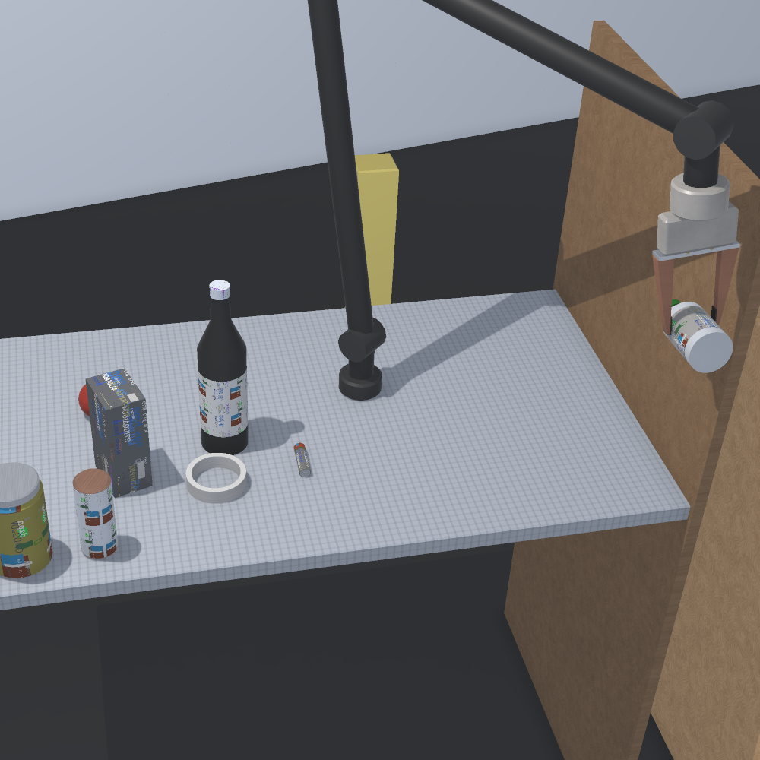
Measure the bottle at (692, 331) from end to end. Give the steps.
Physical size ≈ 10.6 cm
Edge pixels: (671, 308), (722, 365)
Apparent size = √((722 − 671)² + (365 − 308)²) = 76 px
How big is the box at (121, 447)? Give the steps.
Physical size ≈ 19.3 cm
Edge pixels: (113, 370), (127, 493)
Apparent size = √((127 − 113)² + (493 − 370)²) = 124 px
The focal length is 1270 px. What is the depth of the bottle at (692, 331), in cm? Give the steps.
Distance = focal length × physical size / apparent size = 1270 × 10.6 / 76 = 177.1 cm
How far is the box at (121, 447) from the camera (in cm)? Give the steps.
Distance = focal length × physical size / apparent size = 1270 × 19.3 / 124 = 197.7 cm
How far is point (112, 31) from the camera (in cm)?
422.2
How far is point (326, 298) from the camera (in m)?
4.129
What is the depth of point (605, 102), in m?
2.169
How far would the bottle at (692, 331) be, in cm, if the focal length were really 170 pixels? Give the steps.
Distance = focal length × physical size / apparent size = 170 × 10.6 / 76 = 23.7 cm
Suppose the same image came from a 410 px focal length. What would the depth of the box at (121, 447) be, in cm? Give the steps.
Distance = focal length × physical size / apparent size = 410 × 19.3 / 124 = 63.8 cm
